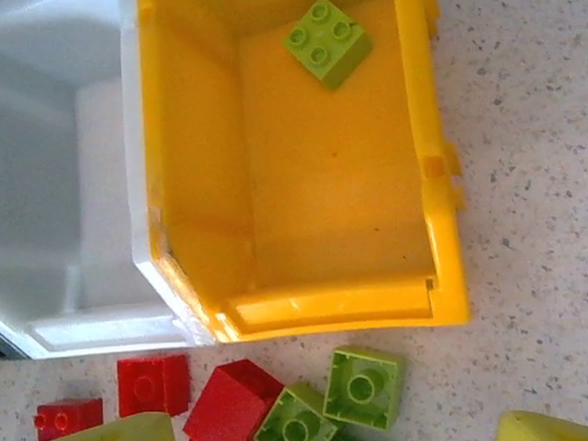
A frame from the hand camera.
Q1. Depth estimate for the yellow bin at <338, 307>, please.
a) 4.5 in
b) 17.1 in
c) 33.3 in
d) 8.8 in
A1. d) 8.8 in

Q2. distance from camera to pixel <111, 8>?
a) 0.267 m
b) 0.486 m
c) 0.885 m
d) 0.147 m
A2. a) 0.267 m

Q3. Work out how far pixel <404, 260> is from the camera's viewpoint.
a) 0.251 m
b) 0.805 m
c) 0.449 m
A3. a) 0.251 m

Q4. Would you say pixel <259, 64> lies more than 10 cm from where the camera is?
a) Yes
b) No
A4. a) Yes

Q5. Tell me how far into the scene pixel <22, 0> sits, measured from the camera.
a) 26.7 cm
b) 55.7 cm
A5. a) 26.7 cm

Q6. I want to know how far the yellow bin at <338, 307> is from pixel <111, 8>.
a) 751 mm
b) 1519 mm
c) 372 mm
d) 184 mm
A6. d) 184 mm

